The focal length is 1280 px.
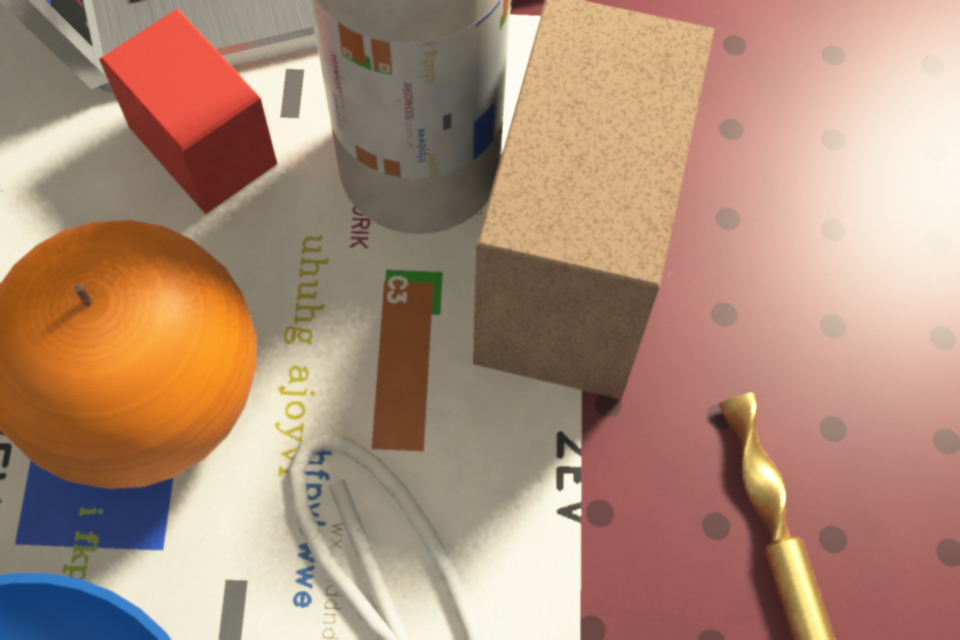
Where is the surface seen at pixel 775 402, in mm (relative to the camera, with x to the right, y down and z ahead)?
(101, 28, 437)

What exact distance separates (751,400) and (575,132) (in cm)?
11.6

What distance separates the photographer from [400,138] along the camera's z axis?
0.401 meters

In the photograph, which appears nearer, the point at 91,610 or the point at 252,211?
the point at 91,610

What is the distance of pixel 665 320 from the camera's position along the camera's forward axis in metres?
0.448

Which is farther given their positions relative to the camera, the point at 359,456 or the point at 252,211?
the point at 252,211

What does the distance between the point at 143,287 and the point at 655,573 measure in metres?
0.184

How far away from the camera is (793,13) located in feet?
1.647

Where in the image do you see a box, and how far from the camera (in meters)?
(586, 194), 0.363 meters

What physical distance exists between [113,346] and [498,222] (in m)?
0.114

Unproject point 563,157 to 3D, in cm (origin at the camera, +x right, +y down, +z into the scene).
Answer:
(2.4, -4.7, 36.8)

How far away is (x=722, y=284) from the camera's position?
45.4cm

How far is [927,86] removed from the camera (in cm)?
48.9

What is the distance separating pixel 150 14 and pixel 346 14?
0.161 metres

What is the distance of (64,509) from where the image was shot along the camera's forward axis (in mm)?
418

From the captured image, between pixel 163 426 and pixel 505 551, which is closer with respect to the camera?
pixel 163 426

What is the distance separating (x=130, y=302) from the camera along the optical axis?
1.198ft

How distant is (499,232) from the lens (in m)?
0.358
